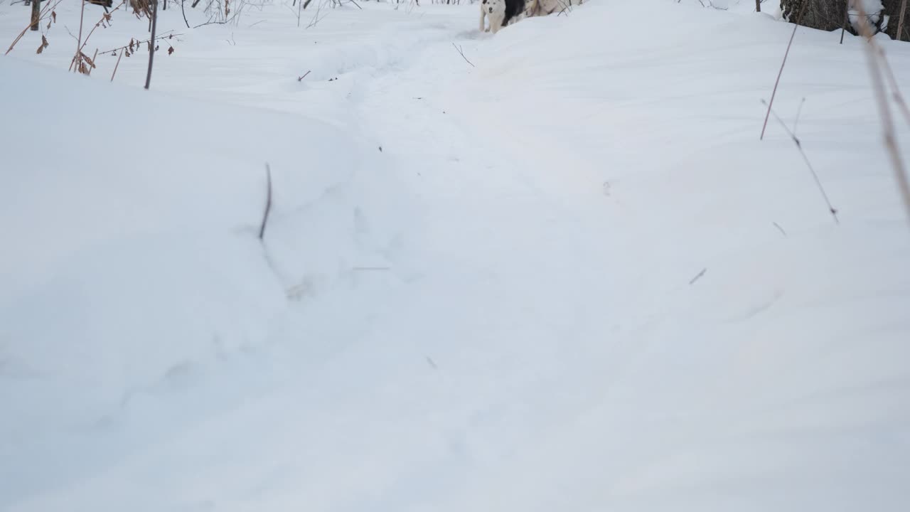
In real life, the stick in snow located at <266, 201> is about 0.19 metres long.
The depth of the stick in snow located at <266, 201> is 1.63 metres.
